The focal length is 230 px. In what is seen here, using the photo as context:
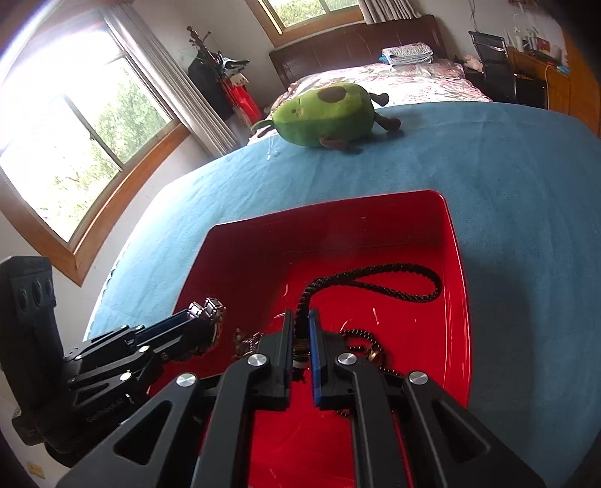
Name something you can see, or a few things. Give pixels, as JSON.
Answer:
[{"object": "watch band", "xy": [210, 306]}, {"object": "black braided cord necklace", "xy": [375, 276]}]

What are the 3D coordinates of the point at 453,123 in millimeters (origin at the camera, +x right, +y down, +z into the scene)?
(267, -232, 287)

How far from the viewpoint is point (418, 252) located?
0.206 meters

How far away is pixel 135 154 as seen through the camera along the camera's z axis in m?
1.286

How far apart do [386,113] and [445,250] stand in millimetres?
352

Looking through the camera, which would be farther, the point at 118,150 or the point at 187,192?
the point at 118,150

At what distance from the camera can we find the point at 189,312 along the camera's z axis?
6.22 inches

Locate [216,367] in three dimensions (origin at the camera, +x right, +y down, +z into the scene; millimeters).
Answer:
(-95, 126, 228)

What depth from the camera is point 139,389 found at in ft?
0.266

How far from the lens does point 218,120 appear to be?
1743 mm

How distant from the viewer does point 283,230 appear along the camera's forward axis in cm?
24.3

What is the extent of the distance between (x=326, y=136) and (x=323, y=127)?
17 millimetres

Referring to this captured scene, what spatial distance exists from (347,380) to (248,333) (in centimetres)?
18.6

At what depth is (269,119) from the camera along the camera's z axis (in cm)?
38.4

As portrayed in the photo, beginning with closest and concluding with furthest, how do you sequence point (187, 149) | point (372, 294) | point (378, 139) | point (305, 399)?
point (305, 399) < point (372, 294) < point (378, 139) < point (187, 149)

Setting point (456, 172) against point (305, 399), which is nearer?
point (305, 399)

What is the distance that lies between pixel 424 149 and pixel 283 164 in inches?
10.05

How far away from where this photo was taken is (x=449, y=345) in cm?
14.7
